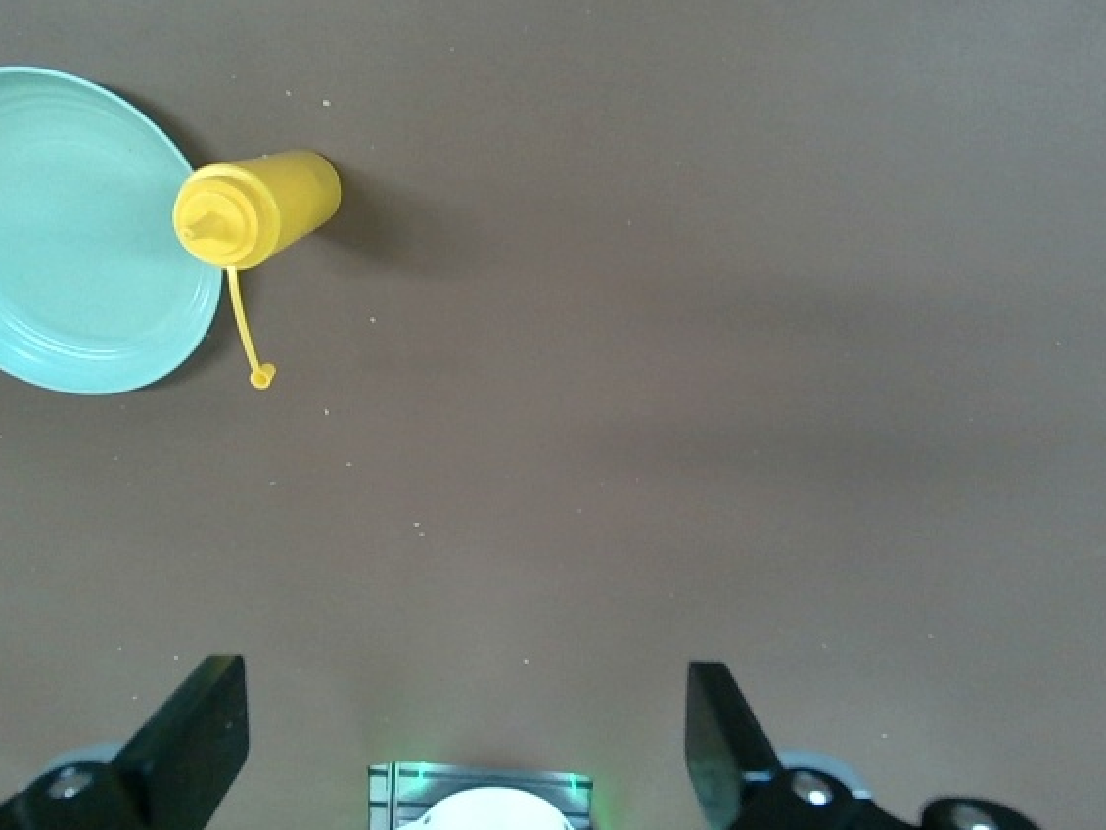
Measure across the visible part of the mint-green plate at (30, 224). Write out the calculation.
Actual size ~ 19.9 cm
Edges: (2, 66), (95, 394)
Size in the image = sqrt((95 - 2)**2 + (394 - 66)**2) = 341 px
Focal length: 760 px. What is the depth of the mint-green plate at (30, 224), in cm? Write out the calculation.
Distance from the camera = focal length * actual size / size in the image = 760 * 19.9 / 341 = 44.4 cm
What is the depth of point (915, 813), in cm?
67.0
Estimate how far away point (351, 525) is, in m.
0.564
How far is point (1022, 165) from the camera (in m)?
0.464
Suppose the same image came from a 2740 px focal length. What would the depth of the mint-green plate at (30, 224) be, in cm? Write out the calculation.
Distance from the camera = focal length * actual size / size in the image = 2740 * 19.9 / 341 = 159.9 cm
